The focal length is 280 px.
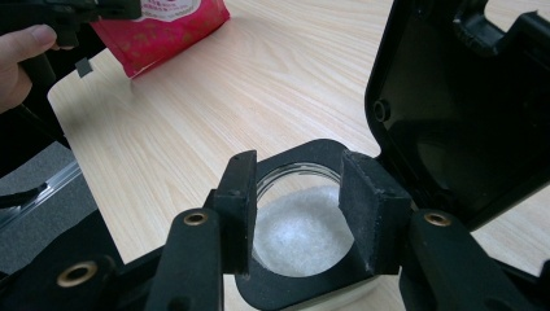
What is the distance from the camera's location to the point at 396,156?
12.9 cm

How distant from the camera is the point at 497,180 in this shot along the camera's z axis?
0.081 m

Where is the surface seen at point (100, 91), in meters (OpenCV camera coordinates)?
(-0.237, -0.087, 0.382)

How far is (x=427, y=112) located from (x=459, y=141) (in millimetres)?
17

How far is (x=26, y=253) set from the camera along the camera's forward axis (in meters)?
1.016

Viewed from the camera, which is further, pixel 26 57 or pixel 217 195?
pixel 26 57

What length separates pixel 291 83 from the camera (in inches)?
11.65

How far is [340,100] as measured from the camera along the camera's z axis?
268mm

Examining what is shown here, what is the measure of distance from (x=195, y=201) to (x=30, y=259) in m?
1.143

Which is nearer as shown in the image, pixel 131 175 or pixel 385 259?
pixel 385 259

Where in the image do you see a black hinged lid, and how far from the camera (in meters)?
(467, 103), 0.085 meters

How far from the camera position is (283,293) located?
118mm

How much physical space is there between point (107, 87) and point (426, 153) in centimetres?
40.7

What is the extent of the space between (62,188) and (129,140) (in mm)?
1076

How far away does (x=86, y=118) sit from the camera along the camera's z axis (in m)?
0.358

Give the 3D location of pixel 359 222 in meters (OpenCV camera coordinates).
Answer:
(0.026, 0.020, 0.086)

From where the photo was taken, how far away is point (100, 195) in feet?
0.936

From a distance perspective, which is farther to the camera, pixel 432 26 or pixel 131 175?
pixel 131 175
